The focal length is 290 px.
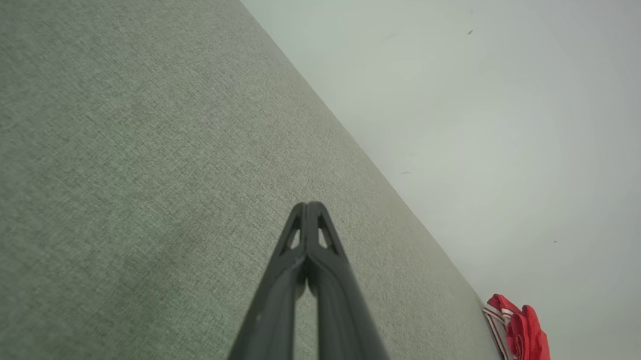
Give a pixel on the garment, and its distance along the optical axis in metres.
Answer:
(526,352), 0.455 metres

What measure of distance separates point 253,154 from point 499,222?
0.704 m

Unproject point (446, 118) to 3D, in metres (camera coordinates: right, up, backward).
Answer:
(0.252, 0.122, -0.604)

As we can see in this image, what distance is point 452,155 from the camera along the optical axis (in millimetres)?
640

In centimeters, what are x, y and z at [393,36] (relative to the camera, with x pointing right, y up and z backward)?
(13.0, 25.8, -54.3)

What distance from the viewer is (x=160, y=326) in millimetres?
121

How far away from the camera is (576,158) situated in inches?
24.23

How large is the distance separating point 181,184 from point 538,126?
67.8 cm

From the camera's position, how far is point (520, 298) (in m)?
0.825

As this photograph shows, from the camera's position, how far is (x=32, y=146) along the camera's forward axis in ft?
0.367

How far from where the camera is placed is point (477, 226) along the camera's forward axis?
0.725 metres

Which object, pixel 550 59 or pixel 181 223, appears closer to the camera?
pixel 181 223

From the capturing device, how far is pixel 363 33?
0.546 meters

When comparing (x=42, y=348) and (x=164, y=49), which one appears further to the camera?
(x=164, y=49)

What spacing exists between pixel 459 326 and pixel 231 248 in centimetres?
35.6

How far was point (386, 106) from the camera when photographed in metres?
0.606

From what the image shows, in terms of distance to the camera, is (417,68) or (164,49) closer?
(164,49)

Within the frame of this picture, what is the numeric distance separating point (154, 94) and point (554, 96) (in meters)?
0.675
